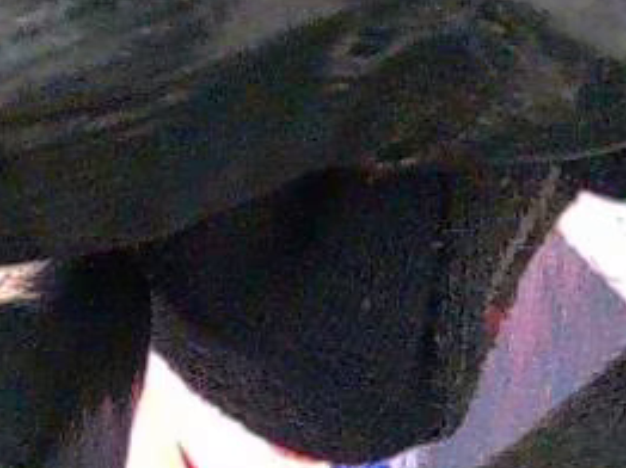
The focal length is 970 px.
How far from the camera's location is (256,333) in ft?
0.322

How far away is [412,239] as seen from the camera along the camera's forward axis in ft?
0.304

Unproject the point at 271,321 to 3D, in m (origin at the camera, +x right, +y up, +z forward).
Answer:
(-0.004, -0.009, 0.098)

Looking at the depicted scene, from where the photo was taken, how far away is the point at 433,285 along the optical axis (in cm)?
9.4

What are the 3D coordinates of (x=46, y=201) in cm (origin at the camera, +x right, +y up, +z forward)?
(-1.6, 0.2, 5.8)

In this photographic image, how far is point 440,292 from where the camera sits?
0.308 feet

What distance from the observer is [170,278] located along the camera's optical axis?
99 mm

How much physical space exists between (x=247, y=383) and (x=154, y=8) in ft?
0.173

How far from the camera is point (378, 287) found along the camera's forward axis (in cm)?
9.7

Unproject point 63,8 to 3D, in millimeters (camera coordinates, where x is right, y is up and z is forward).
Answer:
(-13, 12, 52)

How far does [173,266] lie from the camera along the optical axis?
99mm

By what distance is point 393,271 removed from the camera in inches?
3.74

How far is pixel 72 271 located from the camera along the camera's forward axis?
79mm
